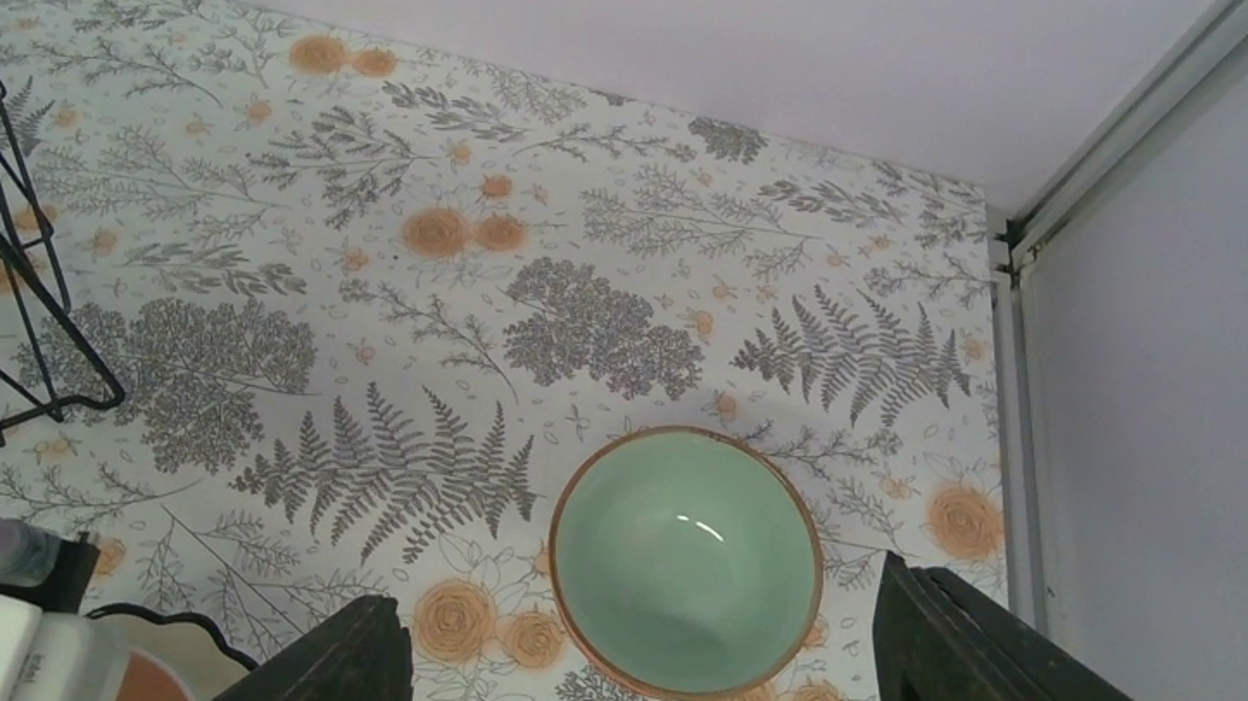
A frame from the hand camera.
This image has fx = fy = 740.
Operator: Not the length, the width: how wide is the pale green bowl located at (687, 563), in inches?
Robot: Width-wise, the pale green bowl located at (687, 563) comes in at 4.7 inches.
Operator: At what distance from the camera does the pale green bowl located at (687, 563) appear, in inches?
Robot: The z-distance from the camera to the pale green bowl located at (687, 563) is 14.3 inches.
